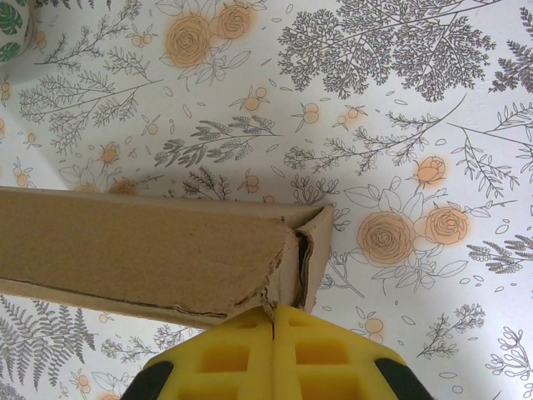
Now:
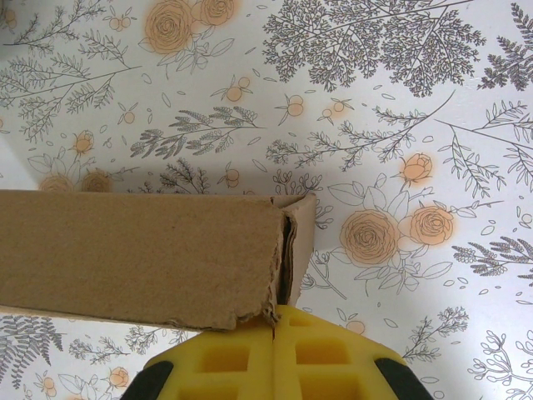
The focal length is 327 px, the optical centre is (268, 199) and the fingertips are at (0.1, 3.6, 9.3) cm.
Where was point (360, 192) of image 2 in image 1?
[375, 194]
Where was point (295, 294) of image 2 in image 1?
[310, 301]
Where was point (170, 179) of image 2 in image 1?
[192, 186]
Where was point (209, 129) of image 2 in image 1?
[228, 138]
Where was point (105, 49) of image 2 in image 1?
[128, 65]
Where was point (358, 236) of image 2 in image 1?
[375, 237]
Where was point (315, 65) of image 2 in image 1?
[329, 74]
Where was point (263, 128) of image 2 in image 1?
[280, 136]
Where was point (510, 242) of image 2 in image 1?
[525, 240]
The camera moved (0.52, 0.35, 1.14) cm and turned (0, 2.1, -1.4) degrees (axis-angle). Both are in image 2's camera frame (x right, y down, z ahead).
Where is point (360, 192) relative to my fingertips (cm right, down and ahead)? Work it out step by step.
Same point in image 1: (375, 194)
Lens distortion: small
Corrected for the turn = (375, 194) rotated by (0, -2.1, 1.4) degrees = (362, 196)
Parallax in y = 196 - 192 = 4 px, too small to triangulate
Estimated depth ≈ 22.6 cm
Right of the camera = (x - centre x) · depth / focal length = (360 - 268) · 22.6 / 327 = 6.4 cm
Down from the camera = (y - centre y) · depth / focal length = (192 - 199) · 22.6 / 327 = -0.5 cm
Offset = (right, down, depth) - fingertips = (6.4, -0.5, 22.6) - (0.1, 3.6, 9.3) = (6.3, -4.1, 13.3) cm
Between the fingers? no
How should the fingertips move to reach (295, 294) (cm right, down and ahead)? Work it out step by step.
Same point in image 1: (310, 301)
Lens distortion: small
Corrected for the turn = (310, 301) rotated by (0, -2.1, 1.4) degrees = (295, 301)
Parallax in y = 301 - 294 = 7 px, too small to triangulate
Estimated depth ≈ 13.1 cm
Right of the camera = (x - centre x) · depth / focal length = (295 - 268) · 13.1 / 327 = 1.1 cm
Down from the camera = (y - centre y) · depth / focal length = (294 - 199) · 13.1 / 327 = 3.8 cm
Offset = (right, down, depth) - fingertips = (1.1, 3.8, 13.1) - (0.1, 3.6, 9.3) = (1.0, 0.2, 3.8) cm
Between the fingers? no
